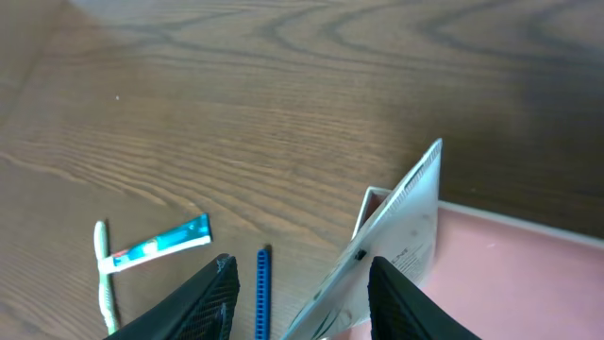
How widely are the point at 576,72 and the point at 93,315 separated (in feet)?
1.828

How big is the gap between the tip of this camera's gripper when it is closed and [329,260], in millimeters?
200

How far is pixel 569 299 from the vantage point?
0.716 ft

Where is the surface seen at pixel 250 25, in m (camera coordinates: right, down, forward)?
(-0.066, -0.192, 0.412)

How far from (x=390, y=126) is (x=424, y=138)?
3.4 centimetres

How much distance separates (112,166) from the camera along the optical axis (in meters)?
0.426

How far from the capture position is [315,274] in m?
0.287

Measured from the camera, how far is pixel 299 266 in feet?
0.966

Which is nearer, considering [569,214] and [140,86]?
[569,214]

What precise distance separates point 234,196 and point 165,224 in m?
0.097

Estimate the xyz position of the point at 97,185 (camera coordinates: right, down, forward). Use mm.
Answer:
(-282, 24, 426)

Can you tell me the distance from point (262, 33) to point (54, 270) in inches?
16.57

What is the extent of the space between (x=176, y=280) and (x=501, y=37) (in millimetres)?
416

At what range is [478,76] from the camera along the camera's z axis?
11.32 inches

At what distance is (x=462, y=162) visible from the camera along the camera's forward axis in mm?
271

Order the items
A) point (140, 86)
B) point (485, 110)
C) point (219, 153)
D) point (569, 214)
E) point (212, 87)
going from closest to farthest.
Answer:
1. point (569, 214)
2. point (485, 110)
3. point (219, 153)
4. point (212, 87)
5. point (140, 86)

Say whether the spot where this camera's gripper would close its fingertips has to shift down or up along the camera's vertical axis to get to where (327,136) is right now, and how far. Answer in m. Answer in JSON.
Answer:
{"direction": "up", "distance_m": 0.069}

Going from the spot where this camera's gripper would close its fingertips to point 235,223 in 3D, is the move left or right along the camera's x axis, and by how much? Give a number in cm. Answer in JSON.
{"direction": "left", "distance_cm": 6.9}

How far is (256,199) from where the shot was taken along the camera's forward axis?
0.332m

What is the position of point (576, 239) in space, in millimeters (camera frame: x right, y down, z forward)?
(206, 53, 225)

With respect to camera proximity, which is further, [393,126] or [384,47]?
[384,47]

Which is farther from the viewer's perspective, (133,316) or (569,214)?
(133,316)

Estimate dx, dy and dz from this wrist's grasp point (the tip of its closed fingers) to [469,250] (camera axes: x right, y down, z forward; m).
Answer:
(0.139, 0.032, 0.154)

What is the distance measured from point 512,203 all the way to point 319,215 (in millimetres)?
165

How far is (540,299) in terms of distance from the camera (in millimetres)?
224

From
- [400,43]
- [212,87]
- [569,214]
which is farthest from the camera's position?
[212,87]

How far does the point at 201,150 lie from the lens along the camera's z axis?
37.9cm
